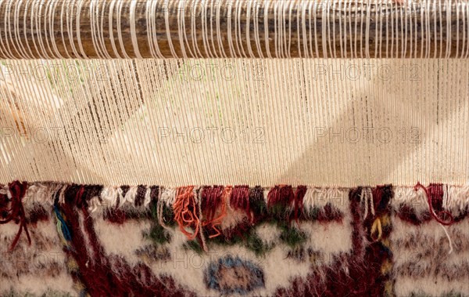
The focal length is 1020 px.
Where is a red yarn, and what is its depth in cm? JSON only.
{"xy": [437, 201], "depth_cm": 156.6}
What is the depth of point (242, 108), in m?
1.545
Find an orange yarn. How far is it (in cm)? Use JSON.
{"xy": [186, 211], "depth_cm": 163.4}
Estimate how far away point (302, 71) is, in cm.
150.4
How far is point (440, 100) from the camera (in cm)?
149.9
